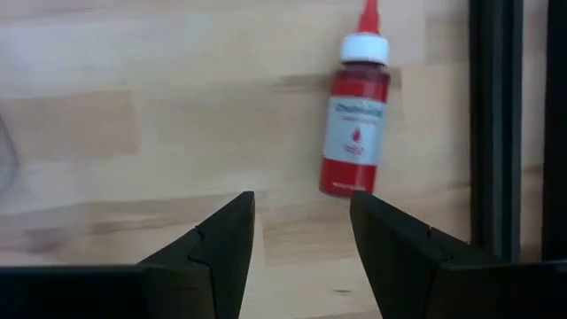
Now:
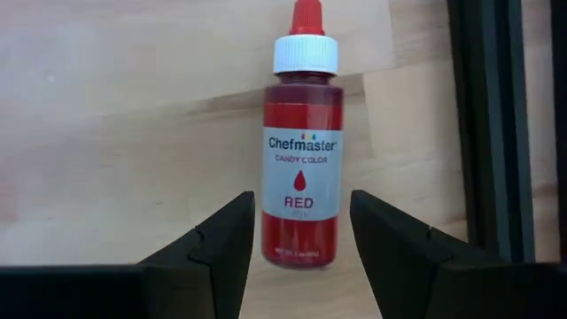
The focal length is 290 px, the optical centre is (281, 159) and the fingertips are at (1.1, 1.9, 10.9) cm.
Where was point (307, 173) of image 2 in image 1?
[362, 130]
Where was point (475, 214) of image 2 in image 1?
[477, 184]
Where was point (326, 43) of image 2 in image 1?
[381, 42]
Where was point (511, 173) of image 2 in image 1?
[506, 153]
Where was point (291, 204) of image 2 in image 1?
[348, 151]
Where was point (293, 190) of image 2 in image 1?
[351, 141]
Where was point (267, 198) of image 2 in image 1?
[330, 146]
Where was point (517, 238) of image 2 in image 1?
[507, 205]
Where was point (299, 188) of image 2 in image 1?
[356, 140]
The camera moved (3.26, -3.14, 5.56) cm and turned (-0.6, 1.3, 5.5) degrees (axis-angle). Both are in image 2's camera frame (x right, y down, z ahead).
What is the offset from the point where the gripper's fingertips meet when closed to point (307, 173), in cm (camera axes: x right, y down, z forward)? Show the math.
Match in image 1: (362, 130)
Lens distortion: small
Corrected for the turn = (362, 130) rotated by (0.6, -1.3, -5.5) degrees = (352, 120)
Parallax in y = 120 - 173 = -53 px
Pixels from centre = 120 - 159 = -39 px
Depth = (focal length × move down - pixels from centre × move ahead) / parallax = (290 × (-3.14) - (-39) × 5.56) / (-53) = (-910.6 - (-216.84)) / (-53) = -693.76 / (-53) = 13.1 cm
Right of the camera = (x - centre x) × depth / focal length = (307 - 281) × 13.1 / 290 = 1.2 cm
Down from the camera = (y - centre y) × depth / focal length = (173 - 159) × 13.1 / 290 = 0.6 cm
From the fingertips = (right, down, depth) - fingertips = (1.2, 0.6, 13.1) - (1.1, 1.9, 10.9) = (0.1, -1.3, 2.2) cm
Is that point where the fingertips would close? no
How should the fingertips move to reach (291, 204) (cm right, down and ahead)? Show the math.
Match in image 1: (348, 151)
Lens distortion: small
Corrected for the turn = (348, 151) rotated by (0.6, -1.3, -5.5) degrees = (340, 142)
Parallax in y = 142 - 204 = -62 px
Pixels from centre = 142 - 159 = -17 px
Depth = (focal length × move down - pixels from centre × move ahead) / parallax = (290 × (-3.14) - (-17) × 5.56) / (-62) = (-910.6 - (-94.52)) / (-62) = -816.08 / (-62) = 13.2 cm
Right of the camera = (x - centre x) × depth / focal length = (291 - 281) × 13.2 / 290 = 0.5 cm
Down from the camera = (y - centre y) × depth / focal length = (204 - 159) × 13.2 / 290 = 2.0 cm
From the fingertips = (right, down, depth) - fingertips = (0.5, 2.0, 13.2) - (1.1, 1.9, 10.9) = (-0.6, 0.1, 2.3) cm
Is that point where the fingertips would close? no
